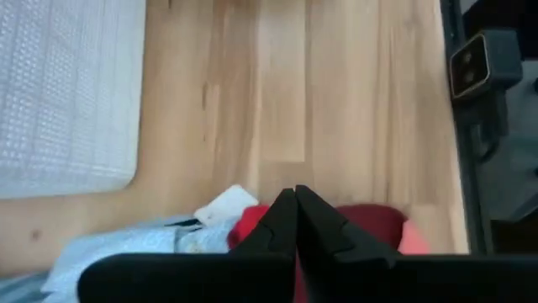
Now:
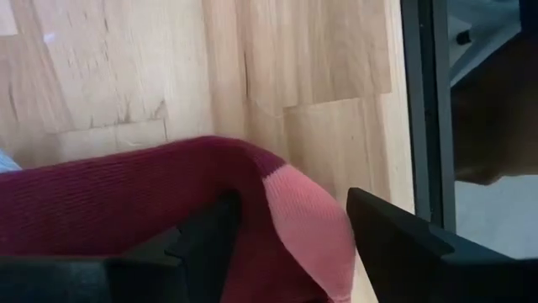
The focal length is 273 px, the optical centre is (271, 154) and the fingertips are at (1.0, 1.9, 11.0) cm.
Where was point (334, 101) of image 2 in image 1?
[427, 205]
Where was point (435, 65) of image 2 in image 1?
[476, 196]
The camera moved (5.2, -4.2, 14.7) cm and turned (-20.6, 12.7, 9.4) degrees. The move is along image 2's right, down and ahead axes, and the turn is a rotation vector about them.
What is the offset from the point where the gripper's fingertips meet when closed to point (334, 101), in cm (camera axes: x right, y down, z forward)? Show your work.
In image 1: (427, 205)
Lens distortion: small, but the shift is too small to rely on once the turn is undone
Depth ≈ 10.2 cm
Right of the camera = (x − centre x) × depth ÷ focal length = (334 − 271) × 10.2 ÷ 273 = 2.4 cm
Down from the camera = (y − centre y) × depth ÷ focal length = (101 − 154) × 10.2 ÷ 273 = -2.0 cm
Offset = (right, down, depth) − fingertips = (2.4, -2.0, 10.2) − (1.0, 1.9, 11.0) = (1.4, -3.9, -0.8) cm
Would closing now pinch that exact spot? no
